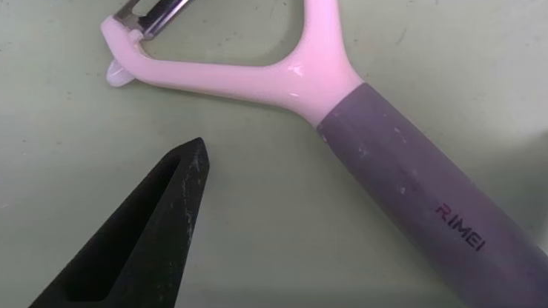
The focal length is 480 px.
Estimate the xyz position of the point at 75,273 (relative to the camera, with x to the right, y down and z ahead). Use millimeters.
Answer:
(-32, 20, 83)

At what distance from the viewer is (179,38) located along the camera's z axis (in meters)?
0.133

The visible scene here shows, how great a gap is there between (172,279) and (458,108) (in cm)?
8.4

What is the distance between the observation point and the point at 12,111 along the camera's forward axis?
0.457 ft

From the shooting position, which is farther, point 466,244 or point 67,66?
point 67,66

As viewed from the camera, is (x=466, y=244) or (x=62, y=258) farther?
(x=62, y=258)

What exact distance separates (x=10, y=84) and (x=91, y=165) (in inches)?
1.19

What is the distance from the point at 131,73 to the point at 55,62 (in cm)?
2.2

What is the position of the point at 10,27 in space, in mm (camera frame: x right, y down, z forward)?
(-69, -33, 139)

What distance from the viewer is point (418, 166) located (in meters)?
0.108

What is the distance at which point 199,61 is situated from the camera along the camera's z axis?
5.24 inches

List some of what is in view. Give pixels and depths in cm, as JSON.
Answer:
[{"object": "pink-and-grey peeler", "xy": [446, 218], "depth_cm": 10.5}]

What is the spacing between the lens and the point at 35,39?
13.8 centimetres

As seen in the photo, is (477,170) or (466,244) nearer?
(466,244)

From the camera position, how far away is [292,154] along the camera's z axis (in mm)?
131

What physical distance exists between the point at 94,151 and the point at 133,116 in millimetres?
14

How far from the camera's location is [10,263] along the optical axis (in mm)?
140

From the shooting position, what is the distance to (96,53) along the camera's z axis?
13.6 centimetres
